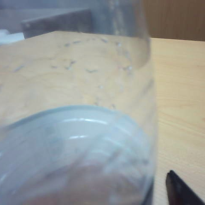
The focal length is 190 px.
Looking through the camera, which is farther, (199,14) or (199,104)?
(199,14)

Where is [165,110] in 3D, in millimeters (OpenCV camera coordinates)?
(104, 14, 315)

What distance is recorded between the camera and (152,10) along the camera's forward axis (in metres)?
1.222

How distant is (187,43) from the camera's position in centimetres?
65.4

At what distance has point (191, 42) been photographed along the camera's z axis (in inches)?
26.25

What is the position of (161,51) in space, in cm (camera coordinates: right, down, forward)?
(18.6, -16.2, 60.2)

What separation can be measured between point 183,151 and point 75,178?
175 millimetres

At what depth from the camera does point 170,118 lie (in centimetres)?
29.8

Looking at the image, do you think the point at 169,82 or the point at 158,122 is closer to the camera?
the point at 158,122

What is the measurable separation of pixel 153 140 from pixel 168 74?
9.17 inches

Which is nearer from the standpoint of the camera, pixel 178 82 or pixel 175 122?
pixel 175 122

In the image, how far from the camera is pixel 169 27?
1.212 meters

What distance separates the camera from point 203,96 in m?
0.346

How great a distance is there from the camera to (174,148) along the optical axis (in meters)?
0.242

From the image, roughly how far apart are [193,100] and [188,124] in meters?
0.076

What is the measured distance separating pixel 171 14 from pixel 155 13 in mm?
106

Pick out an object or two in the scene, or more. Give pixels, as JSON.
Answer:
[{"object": "bottle", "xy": [68, 128]}]

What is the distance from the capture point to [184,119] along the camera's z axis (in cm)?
29.3
